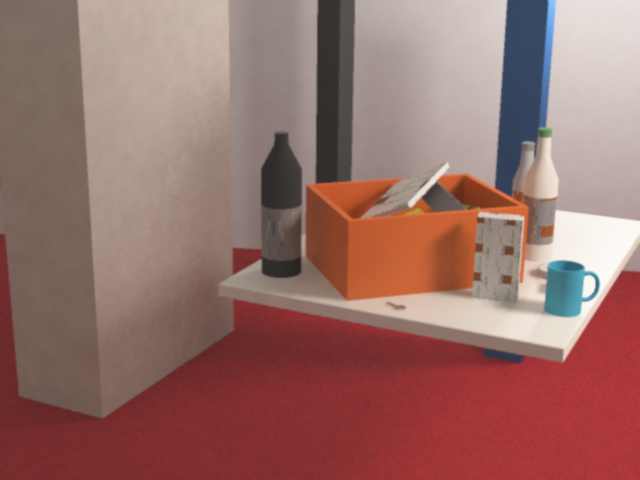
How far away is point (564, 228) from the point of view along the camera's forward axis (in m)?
2.599

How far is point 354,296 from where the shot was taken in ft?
6.888

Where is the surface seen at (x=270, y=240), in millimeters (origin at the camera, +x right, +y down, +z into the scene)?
(-106, 1, 2204)

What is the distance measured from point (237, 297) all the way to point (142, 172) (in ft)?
3.813

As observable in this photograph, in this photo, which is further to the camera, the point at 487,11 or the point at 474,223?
the point at 487,11

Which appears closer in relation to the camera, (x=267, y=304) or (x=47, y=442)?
(x=267, y=304)

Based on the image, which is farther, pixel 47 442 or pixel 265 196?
pixel 47 442

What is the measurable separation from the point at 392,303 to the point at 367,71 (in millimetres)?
2601

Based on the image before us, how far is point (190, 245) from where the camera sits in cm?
353.9

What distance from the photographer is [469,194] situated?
2402 millimetres

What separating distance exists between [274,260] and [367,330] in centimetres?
176.2

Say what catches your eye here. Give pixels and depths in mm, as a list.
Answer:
- mug [567, 288]: 2007 mm
- bottle [281, 211]: 2178 mm

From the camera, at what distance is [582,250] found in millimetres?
2430

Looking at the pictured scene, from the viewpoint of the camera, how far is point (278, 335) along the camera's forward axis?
387.1cm

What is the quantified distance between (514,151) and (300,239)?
143.7 centimetres

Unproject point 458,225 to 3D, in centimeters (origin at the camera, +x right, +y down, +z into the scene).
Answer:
(28.6, -3.0, 212.3)

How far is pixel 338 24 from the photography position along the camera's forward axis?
3929mm

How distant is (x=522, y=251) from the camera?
2.188 m
